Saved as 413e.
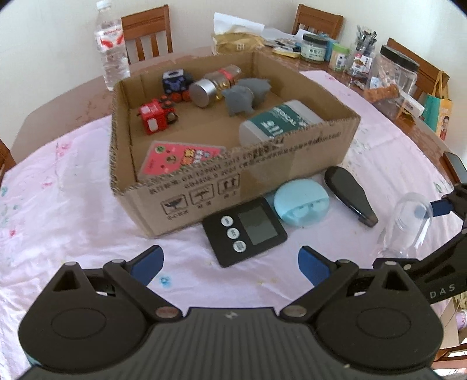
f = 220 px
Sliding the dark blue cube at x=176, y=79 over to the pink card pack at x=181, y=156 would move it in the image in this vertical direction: down.
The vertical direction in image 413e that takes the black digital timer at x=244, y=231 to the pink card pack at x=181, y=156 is up.
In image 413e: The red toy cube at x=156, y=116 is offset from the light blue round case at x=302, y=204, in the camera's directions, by 7 inches to the left, 4 inches up and 2 inches forward.
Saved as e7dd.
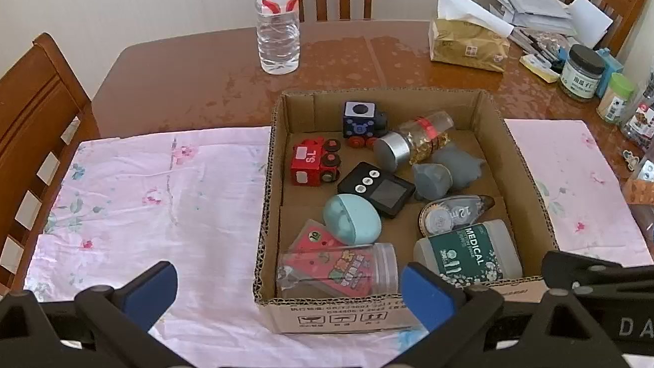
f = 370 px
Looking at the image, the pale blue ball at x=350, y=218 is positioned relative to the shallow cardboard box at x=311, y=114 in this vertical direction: down.
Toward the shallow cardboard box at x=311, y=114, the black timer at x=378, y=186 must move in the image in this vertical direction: up.
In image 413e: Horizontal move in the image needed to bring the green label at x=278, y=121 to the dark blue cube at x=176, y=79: left.
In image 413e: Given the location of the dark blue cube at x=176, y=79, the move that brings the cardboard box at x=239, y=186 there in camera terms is 4 inches to the left, 7 inches up and 4 inches forward.
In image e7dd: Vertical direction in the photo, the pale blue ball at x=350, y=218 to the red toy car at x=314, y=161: up.
